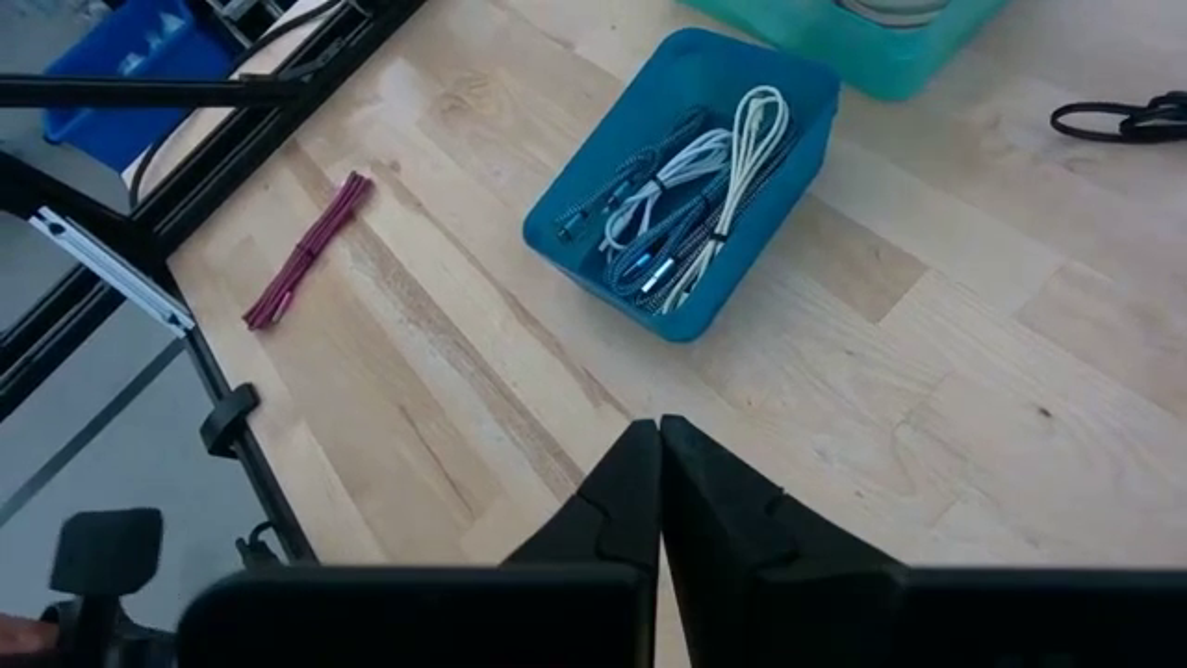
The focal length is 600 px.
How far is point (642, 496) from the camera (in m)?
0.073
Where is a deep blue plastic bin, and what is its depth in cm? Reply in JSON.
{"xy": [701, 71], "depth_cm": 43.1}
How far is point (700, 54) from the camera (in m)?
0.420
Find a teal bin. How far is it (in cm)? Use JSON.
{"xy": [883, 58], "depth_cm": 37.8}
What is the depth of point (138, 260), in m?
0.596
